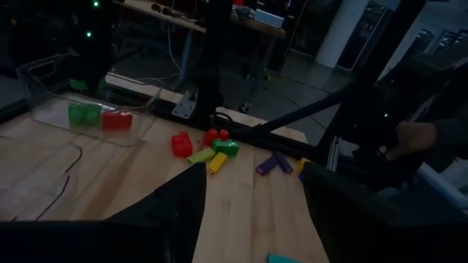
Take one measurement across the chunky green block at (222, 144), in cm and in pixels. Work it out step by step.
True size ≈ 6.7 cm
Edge pixels: (213, 142), (238, 150)
Size in pixels = sqrt((238 - 213)^2 + (150 - 142)^2) = 26 px
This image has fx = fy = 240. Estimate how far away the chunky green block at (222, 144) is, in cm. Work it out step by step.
Depth = focal length * true size / size in pixels = 240 * 6.7 / 26 = 61.8 cm
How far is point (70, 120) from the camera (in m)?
0.53
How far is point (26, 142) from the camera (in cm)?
44.8
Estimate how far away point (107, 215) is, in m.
0.38
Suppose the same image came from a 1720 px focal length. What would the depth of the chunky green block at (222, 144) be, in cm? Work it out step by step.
Depth = focal length * true size / size in pixels = 1720 * 6.7 / 26 = 443.2 cm
